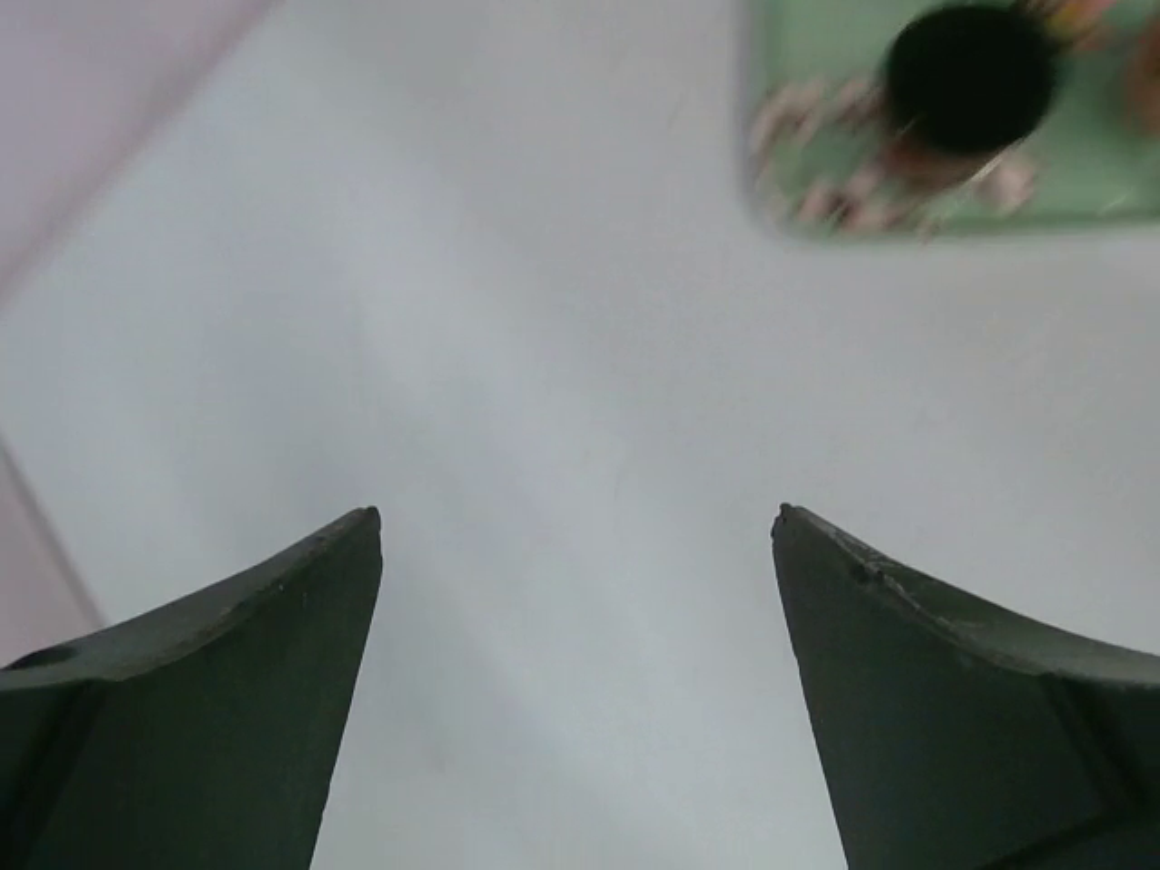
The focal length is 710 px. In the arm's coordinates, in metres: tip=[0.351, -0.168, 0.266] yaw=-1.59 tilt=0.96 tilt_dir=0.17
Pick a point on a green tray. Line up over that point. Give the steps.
Green tray: at (1097, 176)
Going straight down, the gripper lands at: (706, 494)
Offset right in the picture ≈ 0.193 m
Offset up in the picture ≈ 0.154 m
Picture right, in the arm's axes = (cos(yaw), sin(yaw)) = (cos(-1.59), sin(-1.59)) = (-0.019, -1.000)
Picture up, in the arm's axes = (-sin(yaw), cos(yaw)) = (1.000, -0.019)
Move = offset right × picture right + offset up × picture up = 0.193 × (-0.019, -1.000) + 0.154 × (1.000, -0.019) = (0.150, -0.196) m
Goal = tip + move = (0.351, -0.168) + (0.150, -0.196) = (0.501, -0.364) m
Length of the move = √(0.150² + (-0.196)²) = 0.247 m
Lined up before moving (within 0.02 m)? 0.247 ≥ 0.02, so no
